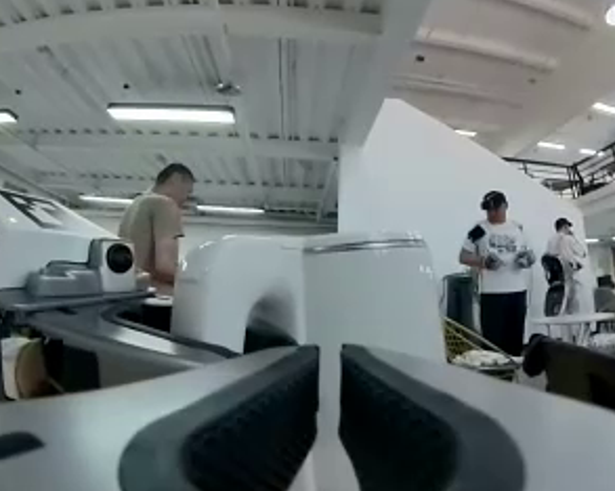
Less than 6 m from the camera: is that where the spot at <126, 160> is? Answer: yes
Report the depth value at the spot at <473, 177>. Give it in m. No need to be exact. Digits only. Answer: 3.9
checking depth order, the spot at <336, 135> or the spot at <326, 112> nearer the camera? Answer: spot at <326, 112>
